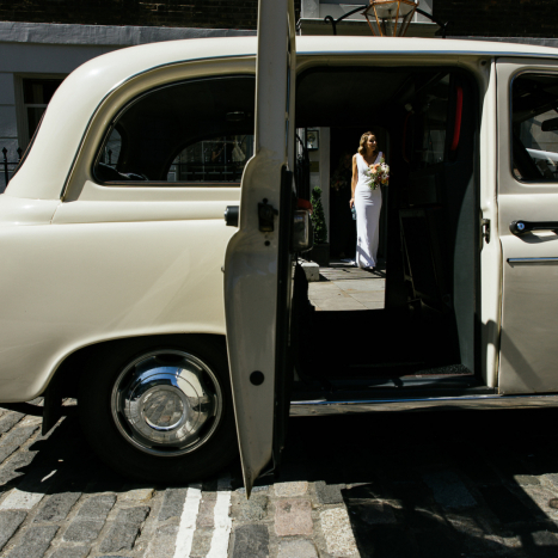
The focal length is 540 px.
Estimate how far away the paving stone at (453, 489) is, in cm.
245.7
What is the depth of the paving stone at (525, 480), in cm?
254.5
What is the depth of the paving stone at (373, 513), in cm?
231.2
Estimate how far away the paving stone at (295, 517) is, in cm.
227.3
